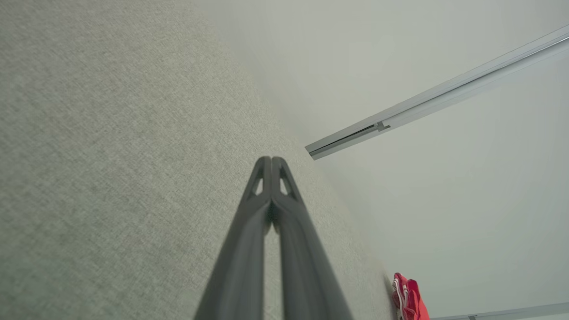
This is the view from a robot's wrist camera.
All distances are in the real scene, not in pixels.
The distance of the point at <513, 245> from the point at <456, 115> is about 58.1 cm.
Between the point at <222, 186> and the point at <378, 104>, the distance is 59.3 cm.
The z-distance from the camera to the point at <378, 104> is 67.7 cm.
The straight-line distance between the point at <288, 26> and the point at <437, 264> is 104.1 cm.
